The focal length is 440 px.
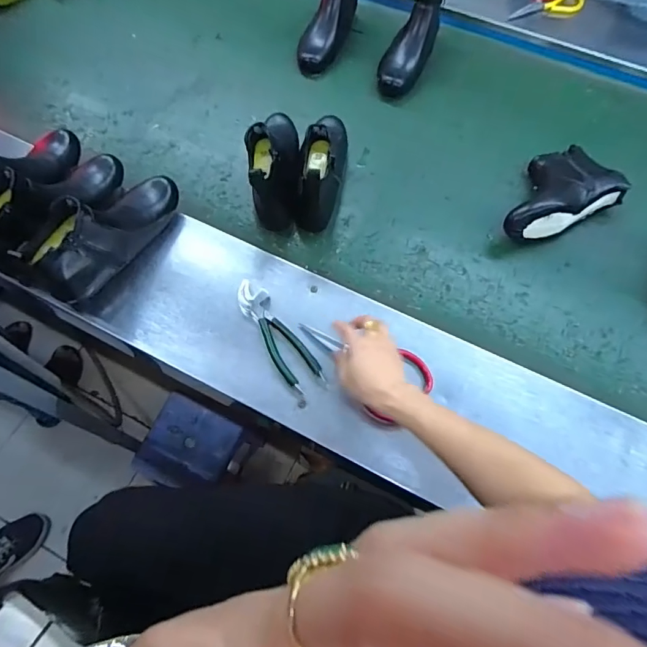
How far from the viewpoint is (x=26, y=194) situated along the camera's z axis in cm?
61.7

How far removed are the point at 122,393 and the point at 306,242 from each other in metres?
1.033

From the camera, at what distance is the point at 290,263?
2.369 ft

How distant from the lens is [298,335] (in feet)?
2.125

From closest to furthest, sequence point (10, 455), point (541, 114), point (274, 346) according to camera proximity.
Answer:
1. point (274, 346)
2. point (541, 114)
3. point (10, 455)

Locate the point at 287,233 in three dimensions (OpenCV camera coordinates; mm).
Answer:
(-63, -158, 768)

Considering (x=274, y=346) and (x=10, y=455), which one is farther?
(x=10, y=455)

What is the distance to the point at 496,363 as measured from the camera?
62.8cm

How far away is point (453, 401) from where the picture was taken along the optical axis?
0.606 metres

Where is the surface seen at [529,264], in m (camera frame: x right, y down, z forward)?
(0.351, -0.100, 0.744)

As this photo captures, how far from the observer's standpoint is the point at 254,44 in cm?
95.8

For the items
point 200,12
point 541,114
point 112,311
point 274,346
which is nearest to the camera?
point 274,346

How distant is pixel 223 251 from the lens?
725 millimetres

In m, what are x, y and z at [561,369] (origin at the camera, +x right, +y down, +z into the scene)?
(0.358, 0.069, 0.658)

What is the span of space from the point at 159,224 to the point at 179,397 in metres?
0.583

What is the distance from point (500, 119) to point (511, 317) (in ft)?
1.429

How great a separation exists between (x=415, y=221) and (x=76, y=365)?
1246mm

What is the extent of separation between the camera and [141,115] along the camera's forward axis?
886 mm

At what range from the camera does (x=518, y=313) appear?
0.705 m

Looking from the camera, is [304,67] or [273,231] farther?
[304,67]

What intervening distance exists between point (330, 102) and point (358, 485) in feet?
2.422

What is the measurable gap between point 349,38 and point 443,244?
1.827 feet
